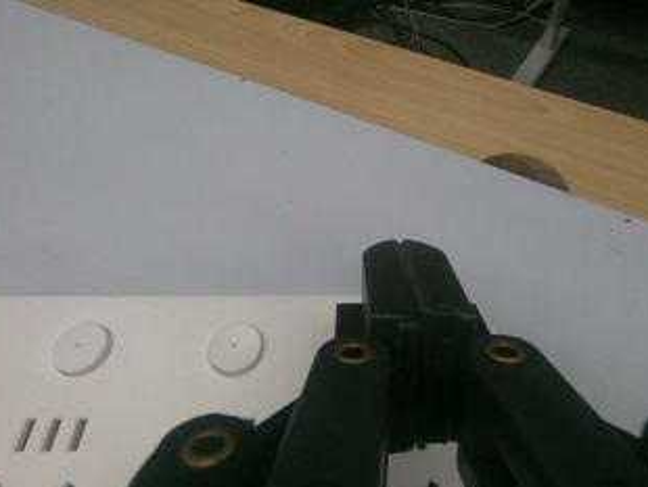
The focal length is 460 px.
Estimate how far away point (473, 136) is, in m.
0.250
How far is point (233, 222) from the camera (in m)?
0.191
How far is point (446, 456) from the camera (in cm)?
9.9
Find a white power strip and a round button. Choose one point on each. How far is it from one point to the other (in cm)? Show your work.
White power strip: at (57, 381), depth ≈ 11.8 cm
Round button: at (235, 345), depth ≈ 12.4 cm
Difference across the image ≈ 4.6 cm
Depth difference = 12.4 - 11.8 = 0.6 cm
Straight-line distance = sqrt(difference across the image^2 + depth difference^2) = sqrt(4.6^2 + 0.6^2) = 4.6 cm
